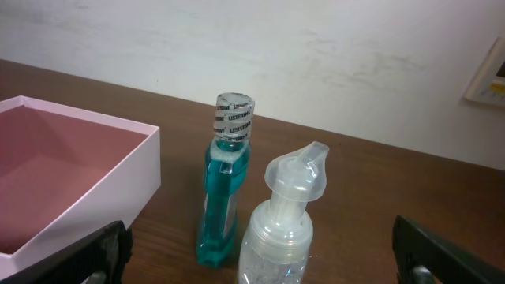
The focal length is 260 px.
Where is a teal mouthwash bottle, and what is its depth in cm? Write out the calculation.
Pixel: (229, 150)
Opposite edges: (203, 176), (241, 183)
Apparent size = √((241 - 203)² + (183 - 176)²) = 39 px
Real size ≈ 3.2 cm
Distance = focal length · real size / apparent size = 260 · 3.2 / 39 = 21.3 cm
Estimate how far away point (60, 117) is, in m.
0.33
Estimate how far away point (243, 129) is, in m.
0.21
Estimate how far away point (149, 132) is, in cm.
32.0
